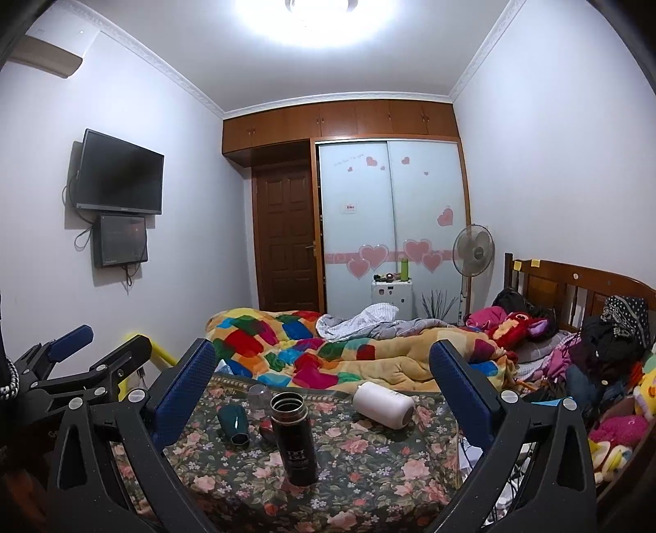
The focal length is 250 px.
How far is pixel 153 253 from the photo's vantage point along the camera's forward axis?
1.487 m

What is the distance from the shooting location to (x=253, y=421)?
0.547 m

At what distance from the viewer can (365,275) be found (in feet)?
7.940

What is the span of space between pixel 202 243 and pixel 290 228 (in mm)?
1202

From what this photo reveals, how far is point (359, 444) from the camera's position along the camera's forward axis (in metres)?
0.450

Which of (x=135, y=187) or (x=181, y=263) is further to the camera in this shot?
(x=181, y=263)

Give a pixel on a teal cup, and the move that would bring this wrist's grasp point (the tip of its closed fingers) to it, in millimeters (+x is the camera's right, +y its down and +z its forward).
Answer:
(234, 422), offset (-191, 301, 340)

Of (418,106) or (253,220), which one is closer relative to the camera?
(418,106)

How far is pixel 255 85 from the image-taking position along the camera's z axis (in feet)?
6.058

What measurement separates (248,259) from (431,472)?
3.117 metres

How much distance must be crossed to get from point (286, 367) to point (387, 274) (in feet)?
4.735

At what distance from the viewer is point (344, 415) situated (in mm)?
559

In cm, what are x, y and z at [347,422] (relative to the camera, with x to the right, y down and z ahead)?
(6.5, 36.3, 53.1)

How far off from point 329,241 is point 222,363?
1718mm

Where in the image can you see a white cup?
(383, 404)

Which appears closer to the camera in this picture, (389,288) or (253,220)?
(389,288)

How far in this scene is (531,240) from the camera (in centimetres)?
118.7

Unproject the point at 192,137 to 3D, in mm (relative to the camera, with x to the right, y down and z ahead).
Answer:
(-1150, -1205, 1843)

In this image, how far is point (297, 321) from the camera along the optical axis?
138.2 cm
